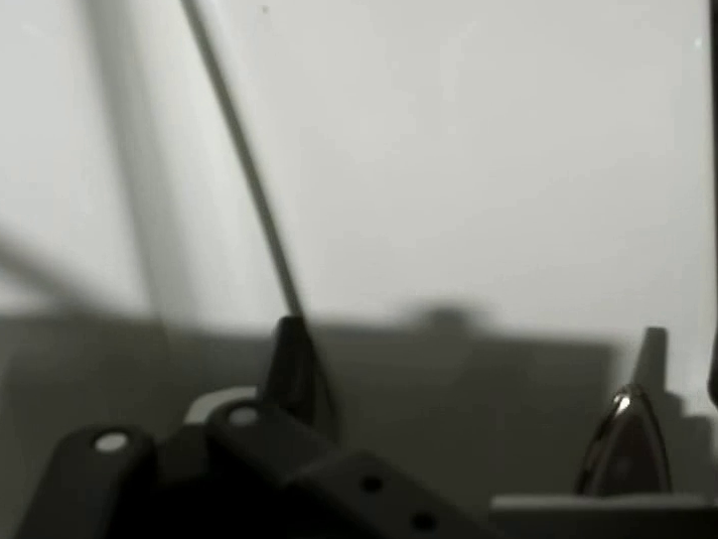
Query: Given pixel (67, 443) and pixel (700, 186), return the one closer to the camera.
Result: pixel (67, 443)
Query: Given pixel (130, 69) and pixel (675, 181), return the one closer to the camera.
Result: pixel (130, 69)
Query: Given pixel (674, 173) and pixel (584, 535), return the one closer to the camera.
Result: pixel (584, 535)
